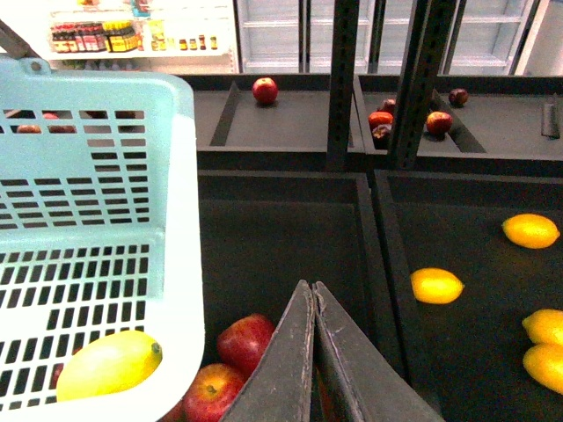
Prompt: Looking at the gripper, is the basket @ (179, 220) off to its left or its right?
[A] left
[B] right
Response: A

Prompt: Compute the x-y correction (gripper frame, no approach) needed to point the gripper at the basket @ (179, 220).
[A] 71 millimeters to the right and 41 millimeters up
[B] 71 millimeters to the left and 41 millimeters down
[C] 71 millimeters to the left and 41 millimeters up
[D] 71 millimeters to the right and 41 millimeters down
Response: B

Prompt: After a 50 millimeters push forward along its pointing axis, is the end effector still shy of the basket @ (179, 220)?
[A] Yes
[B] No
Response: A

